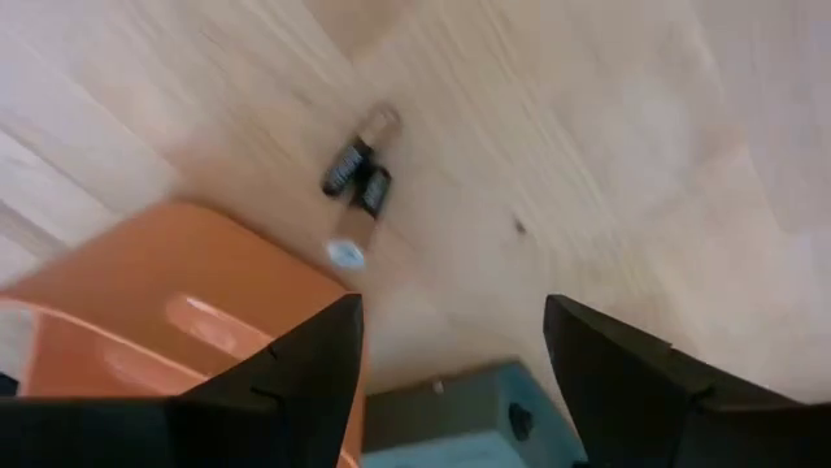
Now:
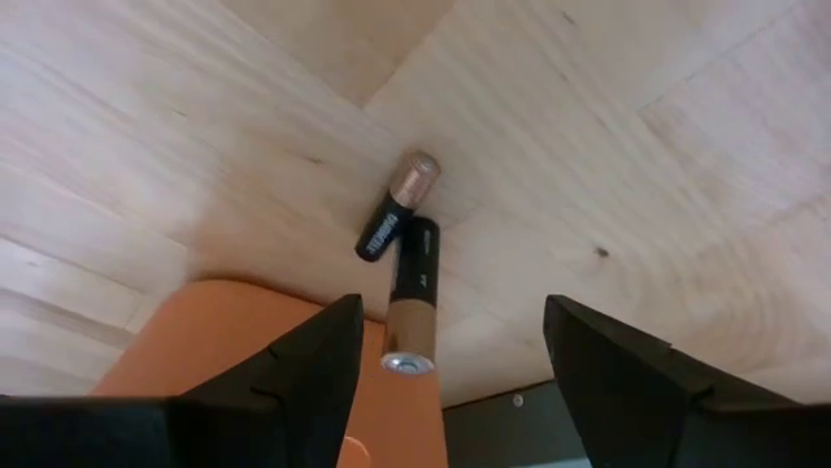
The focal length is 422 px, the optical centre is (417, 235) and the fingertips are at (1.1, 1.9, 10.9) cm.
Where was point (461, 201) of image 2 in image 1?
[412, 156]
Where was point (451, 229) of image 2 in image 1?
[400, 182]
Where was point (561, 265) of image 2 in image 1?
[489, 237]
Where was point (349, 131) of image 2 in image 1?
[337, 78]
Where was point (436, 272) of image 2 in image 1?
[382, 220]
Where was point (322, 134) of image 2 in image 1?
[316, 76]
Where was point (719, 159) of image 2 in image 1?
[606, 151]
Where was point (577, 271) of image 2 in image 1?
[501, 244]
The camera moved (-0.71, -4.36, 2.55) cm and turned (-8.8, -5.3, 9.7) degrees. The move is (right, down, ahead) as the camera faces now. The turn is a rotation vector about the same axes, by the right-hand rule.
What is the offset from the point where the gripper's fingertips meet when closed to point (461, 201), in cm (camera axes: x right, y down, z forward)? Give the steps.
Same point in image 1: (412, 156)
Lens distortion: small
Corrected for the turn = (412, 156) rotated by (8.8, 5.3, -9.7) degrees = (432, 85)
Disparity in y = 85 − 201 = -116 px
Pixels from centre = 85 − 235 = -150 px
Depth = (focal length × move down − pixels from centre × move ahead) ÷ disparity = (422 × (-4.36) − (-150) × 2.55) ÷ (-116) = (-1839.92 − (-382.5)) ÷ (-116) = -1457.42 ÷ (-116) = 12.6 cm
Right of the camera = (x − centre x) × depth ÷ focal length = (461 − 417) × 12.6 ÷ 422 = 1.3 cm
Down from the camera = (y − centre y) × depth ÷ focal length = (201 − 235) × 12.6 ÷ 422 = -1.0 cm
From the fingertips = (right, down, depth) − fingertips = (1.3, -1.0, 12.6) − (1.1, 1.9, 10.9) = (0.2, -2.9, 1.7) cm
Is that point where the fingertips would close? no
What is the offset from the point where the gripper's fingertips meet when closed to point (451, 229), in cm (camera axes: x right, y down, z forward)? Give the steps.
Same point in image 1: (400, 182)
Lens distortion: small
Corrected for the turn = (400, 182) rotated by (8.8, 5.3, -9.7) degrees = (424, 115)
Disparity in y = 115 − 229 = -114 px
Pixels from centre = 115 − 235 = -120 px
Depth = (focal length × move down − pixels from centre × move ahead) ÷ disparity = (422 × (-4.36) − (-120) × 2.55) ÷ (-114) = (-1839.92 − (-306)) ÷ (-114) = -1533.92 ÷ (-114) = 13.5 cm
Right of the camera = (x − centre x) × depth ÷ focal length = (451 − 417) × 13.5 ÷ 422 = 1.1 cm
Down from the camera = (y − centre y) × depth ÷ focal length = (229 − 235) × 13.5 ÷ 422 = -0.2 cm
From the fingertips = (right, down, depth) − fingertips = (1.1, -0.2, 13.5) − (1.1, 1.9, 10.9) = (0.0, -2.1, 2.6) cm
Is that point where the fingertips would close? no
